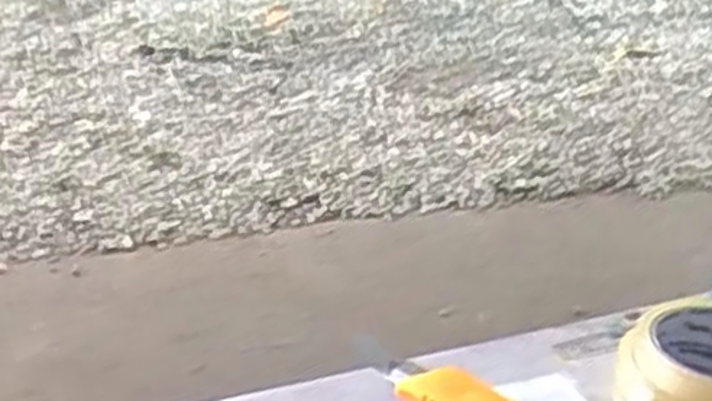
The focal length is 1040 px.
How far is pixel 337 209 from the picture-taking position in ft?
7.599

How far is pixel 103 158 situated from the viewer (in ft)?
7.903

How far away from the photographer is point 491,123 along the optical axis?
2.836 meters

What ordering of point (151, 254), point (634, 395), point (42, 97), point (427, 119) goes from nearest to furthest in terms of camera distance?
point (634, 395) < point (151, 254) < point (42, 97) < point (427, 119)

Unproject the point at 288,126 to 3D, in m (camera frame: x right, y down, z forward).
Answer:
(-0.175, -0.191, 2.690)

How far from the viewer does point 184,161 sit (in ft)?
8.093

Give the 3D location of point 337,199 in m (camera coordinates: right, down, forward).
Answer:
(-0.041, -0.004, 2.370)

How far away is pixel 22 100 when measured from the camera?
260.6 cm

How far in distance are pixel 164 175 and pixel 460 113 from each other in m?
0.936

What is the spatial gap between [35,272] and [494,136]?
130.1 centimetres

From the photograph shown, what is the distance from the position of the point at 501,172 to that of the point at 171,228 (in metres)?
0.837

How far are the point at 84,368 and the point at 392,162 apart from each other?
106.8cm

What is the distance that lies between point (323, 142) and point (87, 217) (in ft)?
2.297

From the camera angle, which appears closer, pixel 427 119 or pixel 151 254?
pixel 151 254

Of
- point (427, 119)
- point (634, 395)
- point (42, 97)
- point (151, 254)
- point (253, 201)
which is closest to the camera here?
point (634, 395)

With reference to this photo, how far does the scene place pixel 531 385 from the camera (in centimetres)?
54.6

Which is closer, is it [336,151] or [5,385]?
[5,385]

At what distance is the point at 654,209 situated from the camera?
2250 millimetres

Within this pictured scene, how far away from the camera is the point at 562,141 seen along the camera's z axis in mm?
2747

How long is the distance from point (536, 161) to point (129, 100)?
109.3 centimetres

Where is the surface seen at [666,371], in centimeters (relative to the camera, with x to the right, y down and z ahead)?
(16.0, 8.8, 53.9)

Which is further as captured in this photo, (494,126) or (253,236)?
(494,126)

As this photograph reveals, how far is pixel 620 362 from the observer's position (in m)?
0.567
